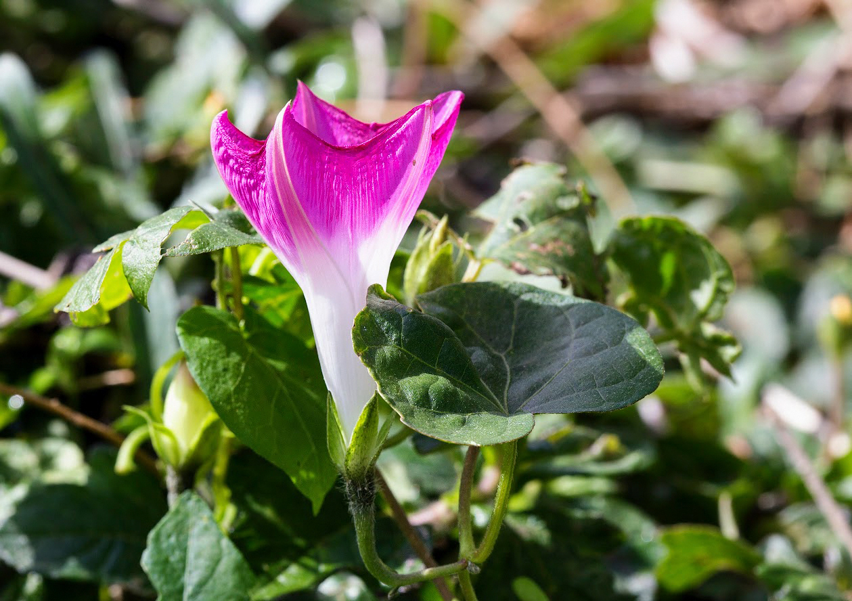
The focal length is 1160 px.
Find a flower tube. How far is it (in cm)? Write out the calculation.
Pixel: (335, 210)
Edges: (335, 108), (346, 436)
Size in the image = sqrt((346 - 335)^2 + (436 - 108)^2) = 328 px
Physical size ≈ 5.0 cm
Depth = focal length * physical size / size in the image = 1160 * 5.0 / 328 = 17.7 cm
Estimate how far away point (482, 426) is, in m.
0.167
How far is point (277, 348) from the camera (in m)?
0.196
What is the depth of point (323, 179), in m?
0.174
